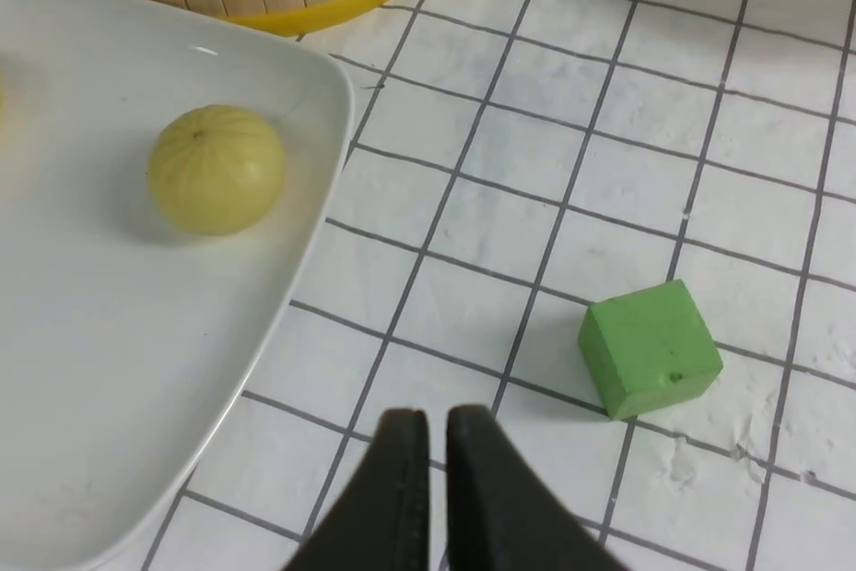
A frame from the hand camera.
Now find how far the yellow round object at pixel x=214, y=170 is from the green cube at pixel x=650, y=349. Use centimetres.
roughly 16.9 cm

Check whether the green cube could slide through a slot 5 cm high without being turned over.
yes

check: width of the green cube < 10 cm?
yes

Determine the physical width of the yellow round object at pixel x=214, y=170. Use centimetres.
roughly 5.1 cm

